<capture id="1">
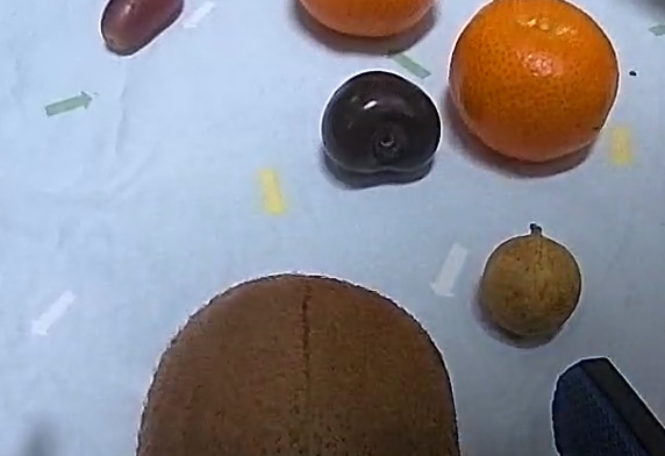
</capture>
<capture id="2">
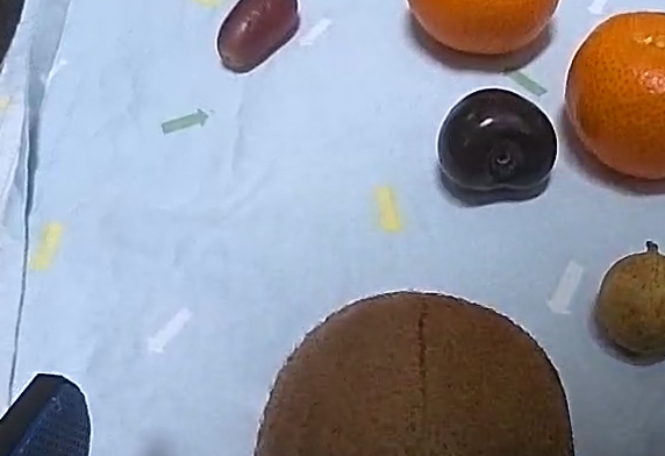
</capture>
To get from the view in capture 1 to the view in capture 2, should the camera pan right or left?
Left

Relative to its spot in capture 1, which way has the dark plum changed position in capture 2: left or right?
Right

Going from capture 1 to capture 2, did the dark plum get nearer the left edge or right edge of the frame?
Right edge

